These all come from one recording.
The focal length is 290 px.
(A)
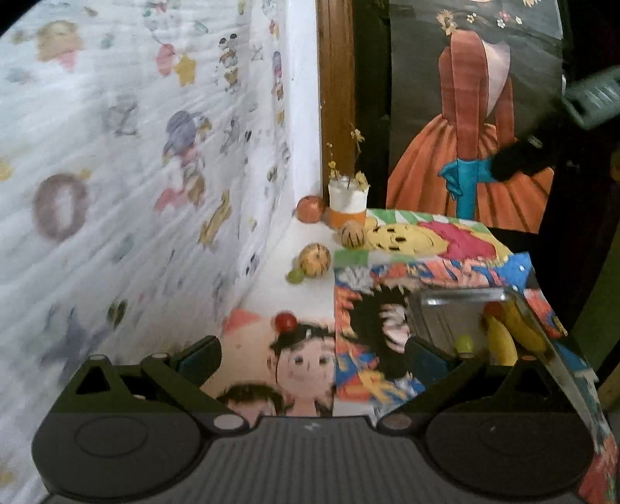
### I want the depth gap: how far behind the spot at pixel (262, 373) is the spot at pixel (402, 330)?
About 52 mm further away.

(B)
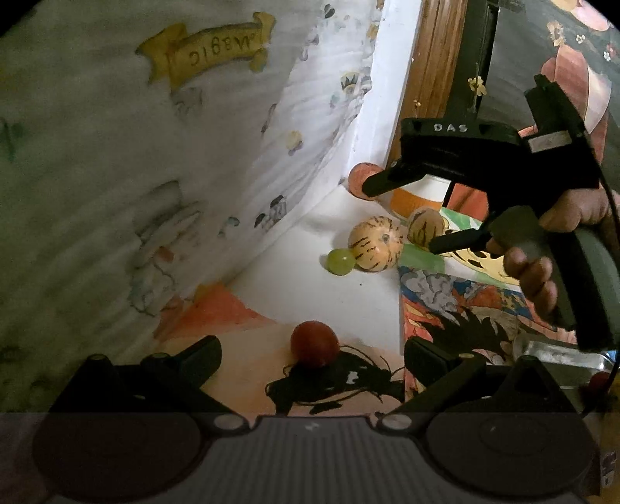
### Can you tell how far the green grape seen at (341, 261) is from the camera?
Roughly 252 mm from the viewpoint.

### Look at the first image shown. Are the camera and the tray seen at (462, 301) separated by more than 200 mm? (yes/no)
yes

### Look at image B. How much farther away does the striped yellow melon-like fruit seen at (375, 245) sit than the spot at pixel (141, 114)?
Looks like 185 mm.

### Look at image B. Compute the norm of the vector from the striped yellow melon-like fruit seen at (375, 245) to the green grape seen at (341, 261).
My estimate is 33 mm.

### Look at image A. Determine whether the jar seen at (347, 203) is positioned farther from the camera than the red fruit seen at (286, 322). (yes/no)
yes

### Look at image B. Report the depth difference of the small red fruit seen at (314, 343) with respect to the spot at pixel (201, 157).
Just about 58 mm.

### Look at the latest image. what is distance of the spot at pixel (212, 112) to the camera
The depth is 92 mm.

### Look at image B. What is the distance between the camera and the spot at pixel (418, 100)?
Estimated at 398 mm.

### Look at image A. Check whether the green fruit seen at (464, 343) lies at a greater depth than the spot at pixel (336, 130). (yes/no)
no

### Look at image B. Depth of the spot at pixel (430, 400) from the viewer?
Around 67 mm.

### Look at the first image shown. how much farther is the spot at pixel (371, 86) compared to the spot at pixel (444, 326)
Roughly 338 mm farther from the camera.

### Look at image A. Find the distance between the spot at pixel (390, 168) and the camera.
It's roughly 818 mm from the lens.

